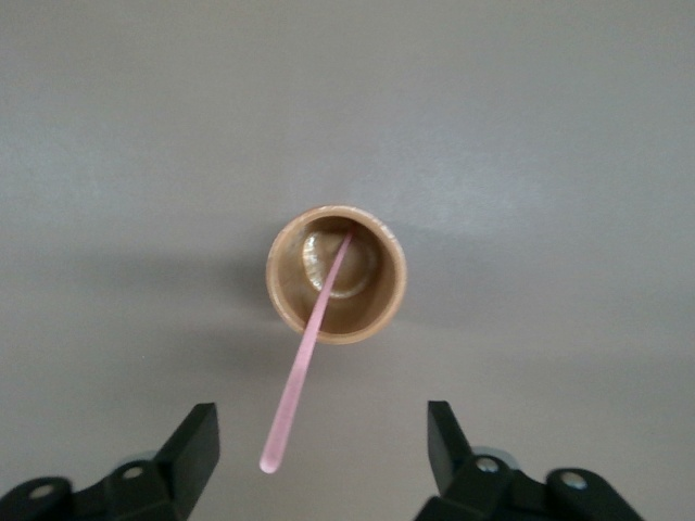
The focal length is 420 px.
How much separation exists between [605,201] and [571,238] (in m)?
0.042

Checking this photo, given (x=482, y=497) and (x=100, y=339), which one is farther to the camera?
(x=100, y=339)

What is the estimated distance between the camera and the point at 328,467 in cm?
38.3

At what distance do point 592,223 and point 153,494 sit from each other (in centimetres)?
37.7

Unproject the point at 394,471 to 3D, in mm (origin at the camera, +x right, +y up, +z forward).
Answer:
(41, -192, 383)

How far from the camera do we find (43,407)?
14.96 inches

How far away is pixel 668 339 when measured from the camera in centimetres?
36.9

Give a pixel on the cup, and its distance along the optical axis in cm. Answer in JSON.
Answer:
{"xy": [392, 291], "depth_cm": 25.1}

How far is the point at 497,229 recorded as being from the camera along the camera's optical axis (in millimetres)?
362

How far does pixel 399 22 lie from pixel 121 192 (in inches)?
10.91

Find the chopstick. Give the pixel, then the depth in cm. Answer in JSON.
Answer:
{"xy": [308, 348], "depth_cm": 21.4}

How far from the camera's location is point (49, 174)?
361 millimetres

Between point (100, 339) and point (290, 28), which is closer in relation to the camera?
point (290, 28)

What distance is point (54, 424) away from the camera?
0.381 metres

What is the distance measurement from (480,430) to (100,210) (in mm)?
390

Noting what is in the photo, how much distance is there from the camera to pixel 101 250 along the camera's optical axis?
14.43 inches

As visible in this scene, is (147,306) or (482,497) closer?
(482,497)

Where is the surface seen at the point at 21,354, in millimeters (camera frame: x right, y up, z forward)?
(-297, -83, 375)

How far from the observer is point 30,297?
1.217 feet
